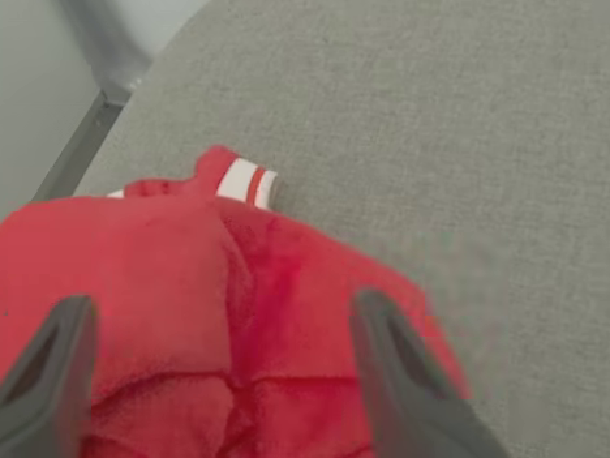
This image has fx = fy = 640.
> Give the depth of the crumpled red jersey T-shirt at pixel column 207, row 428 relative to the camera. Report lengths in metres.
The depth of the crumpled red jersey T-shirt at pixel column 207, row 428 is 0.151 m.
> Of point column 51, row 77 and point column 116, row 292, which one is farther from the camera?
Of the pair point column 116, row 292 and point column 51, row 77, the one farther out is point column 51, row 77.
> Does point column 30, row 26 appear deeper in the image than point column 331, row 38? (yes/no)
Yes.
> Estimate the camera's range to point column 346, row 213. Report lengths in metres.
Point column 346, row 213 appears at a camera distance of 0.269 m.
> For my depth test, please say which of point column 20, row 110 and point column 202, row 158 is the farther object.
Given point column 20, row 110 and point column 202, row 158, the farther one from the lens is point column 20, row 110.
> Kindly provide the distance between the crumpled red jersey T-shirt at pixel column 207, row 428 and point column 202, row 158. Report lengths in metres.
The actual distance between the crumpled red jersey T-shirt at pixel column 207, row 428 and point column 202, row 158 is close to 0.161 m.
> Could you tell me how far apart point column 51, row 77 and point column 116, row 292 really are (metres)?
A straight line from point column 51, row 77 to point column 116, row 292 would be 0.534 m long.
